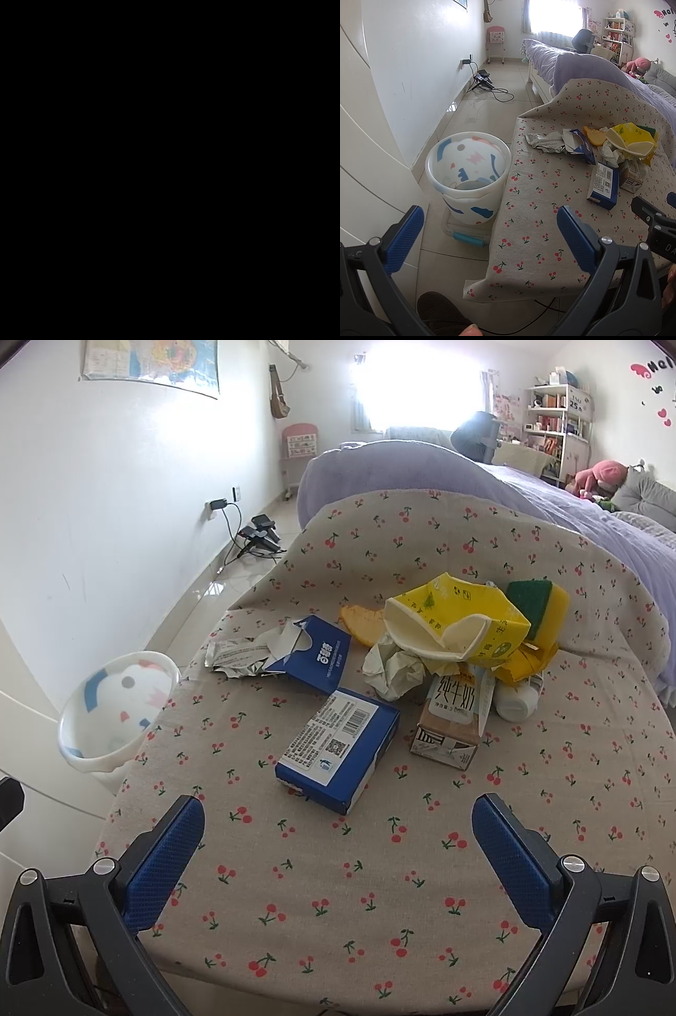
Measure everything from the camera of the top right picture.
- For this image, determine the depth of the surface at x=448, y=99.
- 0.942 m
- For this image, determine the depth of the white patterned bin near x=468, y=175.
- 0.487 m
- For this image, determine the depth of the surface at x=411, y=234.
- 0.077 m
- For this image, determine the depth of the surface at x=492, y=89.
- 1.401 m
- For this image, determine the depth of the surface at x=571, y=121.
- 0.419 m
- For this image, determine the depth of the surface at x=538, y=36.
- 1.974 m
